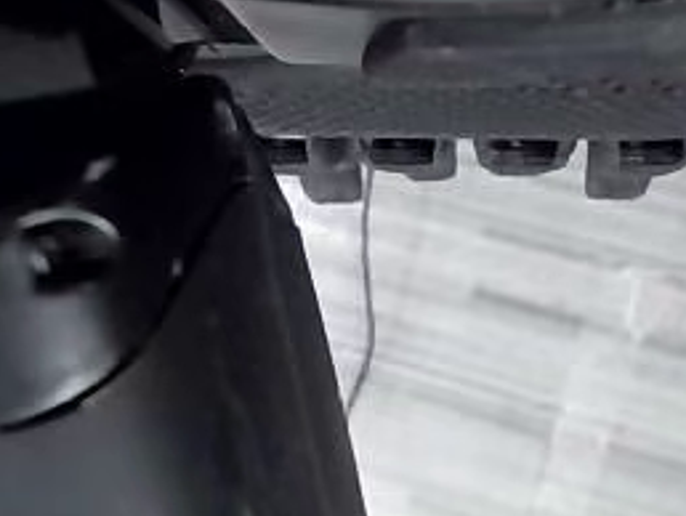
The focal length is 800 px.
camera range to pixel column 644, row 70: 6.3 cm
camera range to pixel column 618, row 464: 82.7 cm
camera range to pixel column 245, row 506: 6.2 cm
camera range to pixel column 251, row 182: 6.5 cm
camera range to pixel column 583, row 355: 77.9 cm
